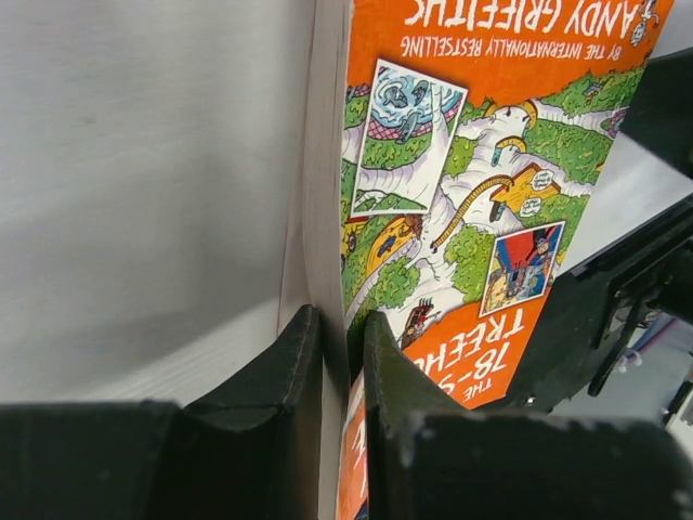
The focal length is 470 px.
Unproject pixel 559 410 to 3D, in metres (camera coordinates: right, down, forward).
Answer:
(0.189, 0.133, 0.405)

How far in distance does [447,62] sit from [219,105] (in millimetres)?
61

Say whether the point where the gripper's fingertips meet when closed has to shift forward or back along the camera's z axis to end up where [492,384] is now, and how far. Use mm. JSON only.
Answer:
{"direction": "forward", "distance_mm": 80}

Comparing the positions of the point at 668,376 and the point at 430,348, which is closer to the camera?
the point at 430,348

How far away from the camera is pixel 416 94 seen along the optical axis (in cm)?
12.3

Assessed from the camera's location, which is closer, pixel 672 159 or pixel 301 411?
pixel 301 411

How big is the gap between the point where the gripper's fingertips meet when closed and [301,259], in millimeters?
26

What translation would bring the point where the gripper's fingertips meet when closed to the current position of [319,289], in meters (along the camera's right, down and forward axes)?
(-0.008, -0.010, -0.012)

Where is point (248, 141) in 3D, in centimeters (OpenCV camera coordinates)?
(-2.7, -3.3, 13.2)

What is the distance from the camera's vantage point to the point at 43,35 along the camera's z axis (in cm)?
9.6

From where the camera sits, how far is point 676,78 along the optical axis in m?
0.205

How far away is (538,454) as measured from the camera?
1.22 inches

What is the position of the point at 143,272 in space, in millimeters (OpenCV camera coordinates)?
(-56, 4, 132)

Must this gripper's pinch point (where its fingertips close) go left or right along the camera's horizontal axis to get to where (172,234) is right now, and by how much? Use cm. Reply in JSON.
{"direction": "left", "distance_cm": 4.8}

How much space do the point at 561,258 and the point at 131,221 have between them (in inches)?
6.80

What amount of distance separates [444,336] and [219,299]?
89mm

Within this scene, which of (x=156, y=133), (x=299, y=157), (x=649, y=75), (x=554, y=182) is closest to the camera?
(x=156, y=133)

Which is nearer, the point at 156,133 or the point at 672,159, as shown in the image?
the point at 156,133

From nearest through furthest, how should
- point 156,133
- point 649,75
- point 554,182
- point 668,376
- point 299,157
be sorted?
1. point 156,133
2. point 299,157
3. point 554,182
4. point 649,75
5. point 668,376

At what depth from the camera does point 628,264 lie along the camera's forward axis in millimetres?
347

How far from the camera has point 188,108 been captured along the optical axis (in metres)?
0.119

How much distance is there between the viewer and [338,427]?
5.76 inches

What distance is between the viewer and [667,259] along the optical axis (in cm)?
37.4

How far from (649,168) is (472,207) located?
0.208 metres

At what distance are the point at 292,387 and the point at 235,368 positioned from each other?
9.0 cm

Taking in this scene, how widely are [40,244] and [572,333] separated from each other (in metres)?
0.338

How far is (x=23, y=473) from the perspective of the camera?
0.031 m
